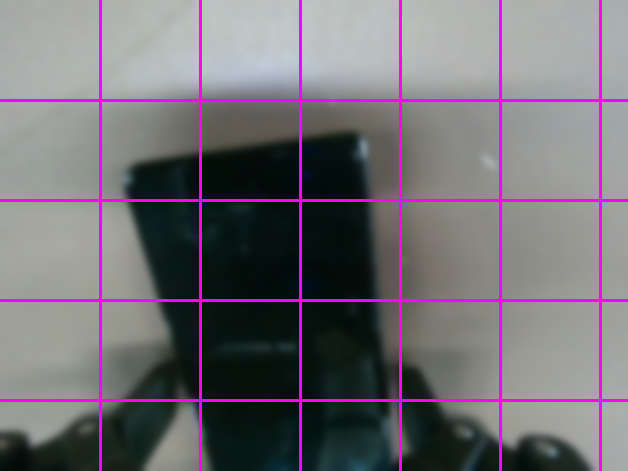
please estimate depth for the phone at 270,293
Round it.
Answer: ~12 cm
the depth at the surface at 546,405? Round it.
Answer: ~15 cm
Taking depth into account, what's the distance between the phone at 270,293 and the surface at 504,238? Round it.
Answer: ~8 cm
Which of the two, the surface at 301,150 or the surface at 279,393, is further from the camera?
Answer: the surface at 279,393
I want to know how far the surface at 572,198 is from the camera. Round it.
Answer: ~12 cm
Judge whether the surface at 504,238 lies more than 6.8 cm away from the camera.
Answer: yes
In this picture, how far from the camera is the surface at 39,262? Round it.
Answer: ~13 cm
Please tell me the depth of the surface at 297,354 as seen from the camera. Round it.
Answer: ~13 cm
